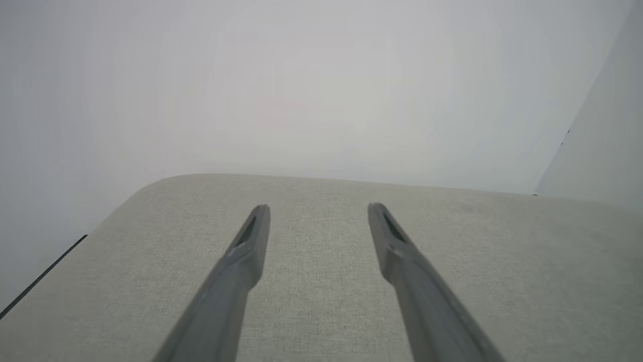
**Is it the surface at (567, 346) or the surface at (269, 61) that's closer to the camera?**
the surface at (567, 346)

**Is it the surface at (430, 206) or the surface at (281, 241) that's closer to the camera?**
the surface at (281, 241)

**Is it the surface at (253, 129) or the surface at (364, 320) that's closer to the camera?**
the surface at (364, 320)

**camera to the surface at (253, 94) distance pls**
22.6 inches

